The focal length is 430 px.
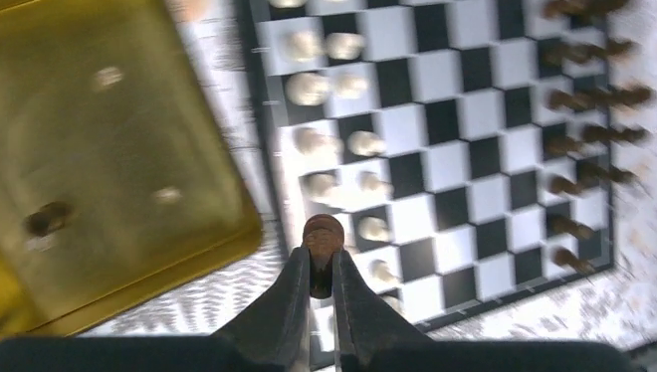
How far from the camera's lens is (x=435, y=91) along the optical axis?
0.965 ft

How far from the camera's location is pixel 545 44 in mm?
315

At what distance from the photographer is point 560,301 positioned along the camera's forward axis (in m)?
0.38

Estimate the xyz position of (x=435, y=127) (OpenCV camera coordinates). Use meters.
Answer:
(0.074, -0.040, 0.298)

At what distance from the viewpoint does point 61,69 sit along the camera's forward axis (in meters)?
0.24

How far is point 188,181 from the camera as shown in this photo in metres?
0.27

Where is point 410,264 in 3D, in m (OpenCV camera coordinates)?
(0.059, 0.057, 0.308)

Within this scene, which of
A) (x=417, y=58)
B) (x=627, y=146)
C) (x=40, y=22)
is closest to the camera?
(x=40, y=22)

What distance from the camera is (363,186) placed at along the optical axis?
28.6 cm

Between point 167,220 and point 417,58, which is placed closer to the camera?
point 167,220

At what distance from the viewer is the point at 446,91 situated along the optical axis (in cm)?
29.6

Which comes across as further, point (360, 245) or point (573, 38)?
point (573, 38)

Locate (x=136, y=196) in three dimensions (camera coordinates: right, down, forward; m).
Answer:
(-0.116, 0.006, 0.259)

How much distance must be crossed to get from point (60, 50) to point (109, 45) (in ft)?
0.08

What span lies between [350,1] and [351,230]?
0.479 ft

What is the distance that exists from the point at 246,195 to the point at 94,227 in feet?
0.30

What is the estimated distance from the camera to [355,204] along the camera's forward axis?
288 mm

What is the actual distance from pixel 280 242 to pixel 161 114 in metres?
0.11

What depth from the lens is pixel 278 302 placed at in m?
0.09

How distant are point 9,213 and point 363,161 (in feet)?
0.69

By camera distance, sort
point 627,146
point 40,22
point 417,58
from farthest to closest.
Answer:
1. point 627,146
2. point 417,58
3. point 40,22

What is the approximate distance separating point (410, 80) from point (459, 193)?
0.293 ft

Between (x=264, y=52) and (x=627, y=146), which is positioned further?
(x=627, y=146)
